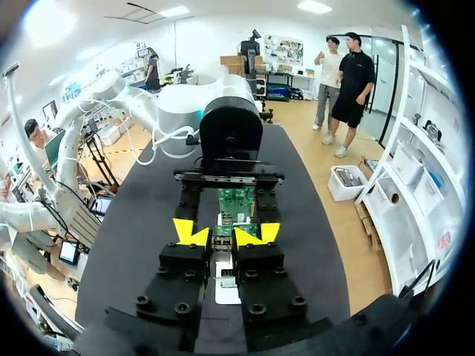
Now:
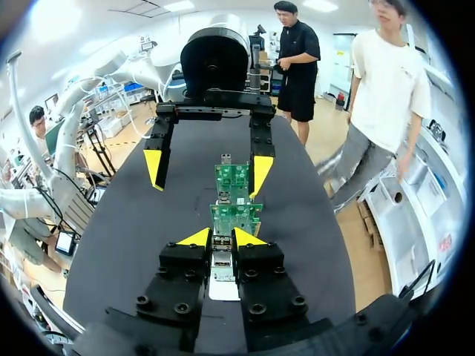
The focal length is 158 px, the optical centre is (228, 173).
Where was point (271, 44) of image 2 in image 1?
[266, 48]
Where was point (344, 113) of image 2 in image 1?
hidden
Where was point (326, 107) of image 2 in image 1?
hidden
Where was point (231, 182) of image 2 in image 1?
[232, 201]
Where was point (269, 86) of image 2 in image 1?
[265, 90]
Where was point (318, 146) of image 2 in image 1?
[315, 149]
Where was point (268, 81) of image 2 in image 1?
[264, 85]
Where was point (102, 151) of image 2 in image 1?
[101, 160]
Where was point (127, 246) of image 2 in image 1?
[135, 258]
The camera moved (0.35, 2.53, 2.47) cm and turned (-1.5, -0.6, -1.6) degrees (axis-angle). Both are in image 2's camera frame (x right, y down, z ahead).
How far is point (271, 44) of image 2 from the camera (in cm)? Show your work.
Match in image 1: (266, 48)
Lens distortion: too large to triangulate
Depth: about 291.5 cm
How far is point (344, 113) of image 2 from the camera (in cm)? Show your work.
Match in image 1: hidden, so can't triangulate
Depth: about 283.5 cm
